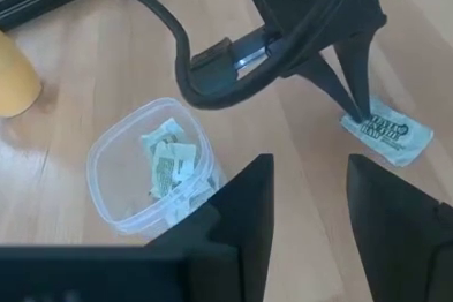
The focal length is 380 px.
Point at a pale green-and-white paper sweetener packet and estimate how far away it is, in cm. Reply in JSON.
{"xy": [395, 136], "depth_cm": 26.5}
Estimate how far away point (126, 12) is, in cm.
48.9
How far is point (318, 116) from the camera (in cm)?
29.7
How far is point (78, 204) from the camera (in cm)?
32.2
